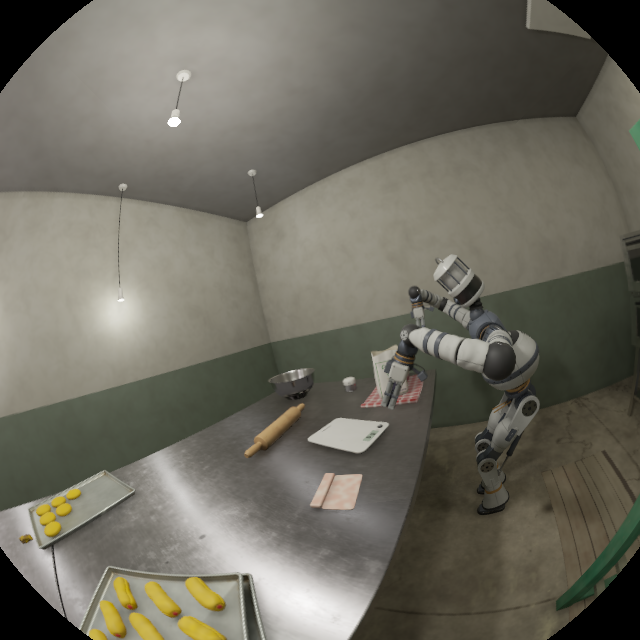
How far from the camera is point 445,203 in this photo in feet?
5.27

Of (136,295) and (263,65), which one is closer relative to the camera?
(263,65)

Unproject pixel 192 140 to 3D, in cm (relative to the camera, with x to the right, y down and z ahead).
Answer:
(-86.2, -121.4, 110.8)

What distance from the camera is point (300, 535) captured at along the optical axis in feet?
1.01

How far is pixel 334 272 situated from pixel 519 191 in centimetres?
188.3

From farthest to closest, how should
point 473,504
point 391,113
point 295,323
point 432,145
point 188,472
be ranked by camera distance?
1. point 295,323
2. point 432,145
3. point 391,113
4. point 473,504
5. point 188,472

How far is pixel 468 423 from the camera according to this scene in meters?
1.69

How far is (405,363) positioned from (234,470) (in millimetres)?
602

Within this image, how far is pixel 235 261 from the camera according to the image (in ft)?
7.90

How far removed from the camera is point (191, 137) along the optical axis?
3.532ft

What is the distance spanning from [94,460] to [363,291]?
98.95 inches

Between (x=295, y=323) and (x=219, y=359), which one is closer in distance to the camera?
(x=219, y=359)

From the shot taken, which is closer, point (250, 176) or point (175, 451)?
point (175, 451)

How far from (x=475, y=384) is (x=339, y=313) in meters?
1.40

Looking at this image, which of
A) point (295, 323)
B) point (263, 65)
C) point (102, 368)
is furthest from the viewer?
point (295, 323)

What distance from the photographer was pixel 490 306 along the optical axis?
1.54m

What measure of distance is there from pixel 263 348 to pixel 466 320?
203.2 cm

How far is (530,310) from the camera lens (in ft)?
4.48

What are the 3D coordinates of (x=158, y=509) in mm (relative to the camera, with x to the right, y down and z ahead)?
(-418, 490, 367)

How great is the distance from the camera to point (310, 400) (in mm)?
1133

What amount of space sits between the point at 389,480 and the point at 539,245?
2052 millimetres

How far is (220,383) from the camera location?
1.95 metres

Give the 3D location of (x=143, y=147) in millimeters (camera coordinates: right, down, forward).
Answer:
(-1167, -1141, 950)
